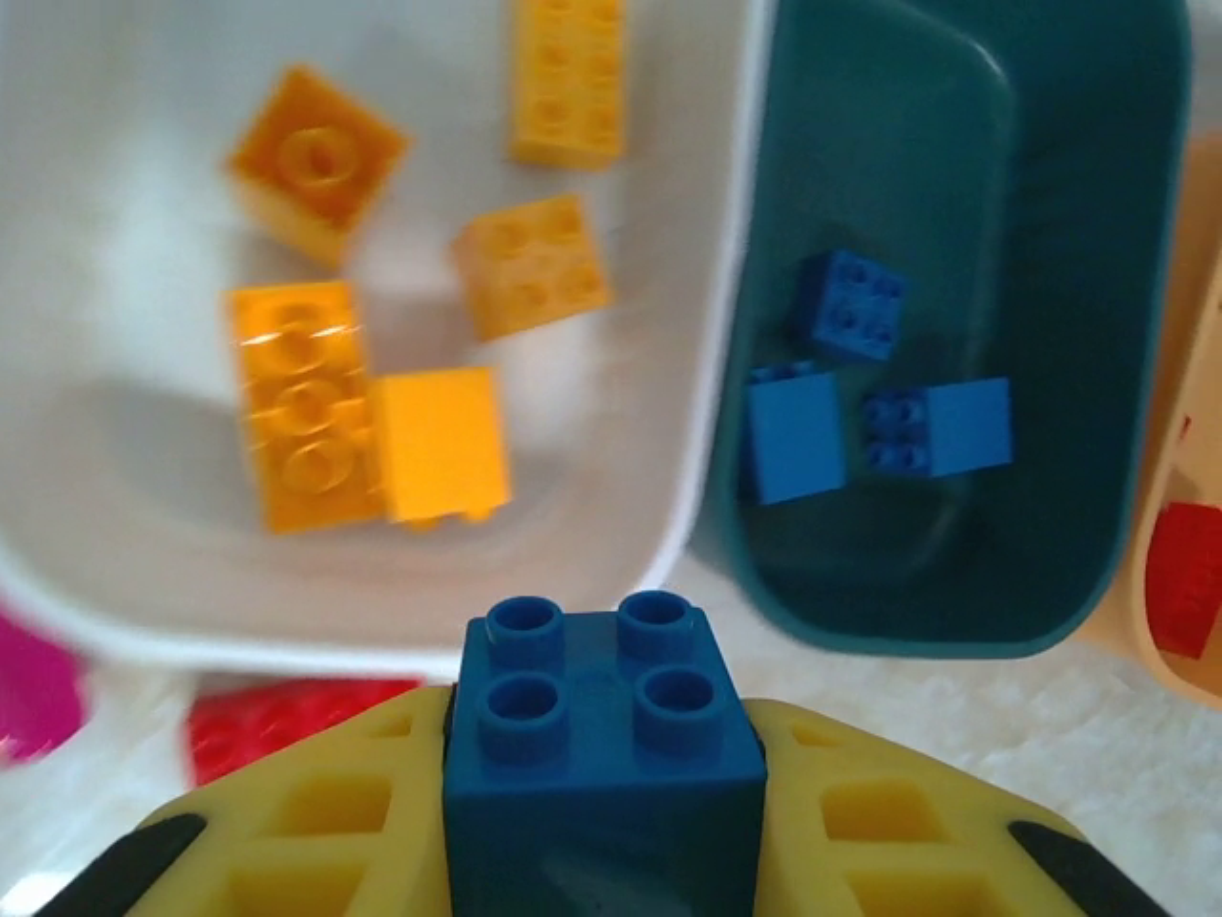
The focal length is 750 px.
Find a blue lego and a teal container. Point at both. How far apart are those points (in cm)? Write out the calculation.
Blue lego: at (604, 782), depth ≈ 7.1 cm
Teal container: at (978, 144), depth ≈ 30.1 cm
Offset in the image plane ≈ 22.1 cm
Depth offset = 30.1 − 7.1 = 23.0 cm
Straight-line distance = √(offset in the image plane² + depth offset²) = √(22.1² + 23.0²) = 31.9 cm
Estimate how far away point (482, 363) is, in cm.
23.5
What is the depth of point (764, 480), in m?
0.238
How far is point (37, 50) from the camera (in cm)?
18.9
